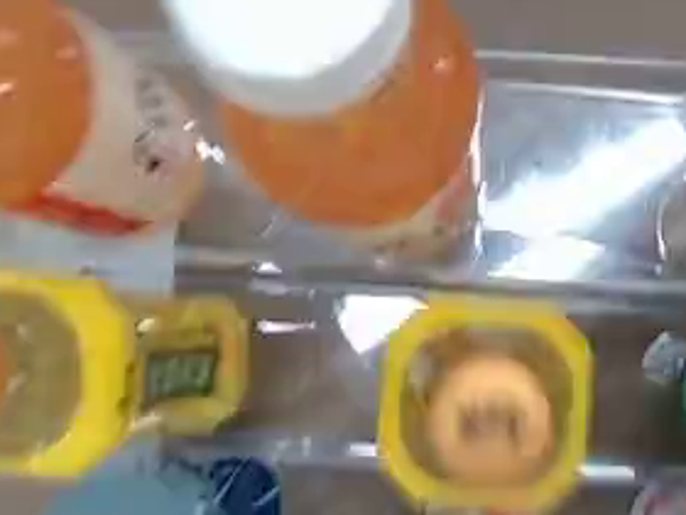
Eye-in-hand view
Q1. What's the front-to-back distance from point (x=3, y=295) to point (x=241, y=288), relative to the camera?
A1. 6.9 inches more distance.

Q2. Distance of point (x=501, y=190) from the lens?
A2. Its depth is about 13.4 inches.

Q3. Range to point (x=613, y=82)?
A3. Its depth is about 12.9 inches.

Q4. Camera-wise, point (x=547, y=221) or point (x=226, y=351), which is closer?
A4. Point (x=547, y=221) sits closer.

